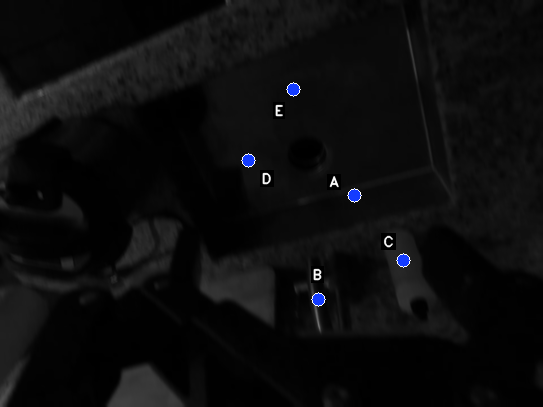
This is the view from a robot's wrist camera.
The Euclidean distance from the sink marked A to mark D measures 265 mm.
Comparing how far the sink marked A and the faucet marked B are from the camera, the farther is the sink.
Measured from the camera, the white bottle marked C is 828 mm away.
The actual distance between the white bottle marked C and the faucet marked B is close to 295 mm.
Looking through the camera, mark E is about 898 mm away.
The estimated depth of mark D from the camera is 1000 mm.
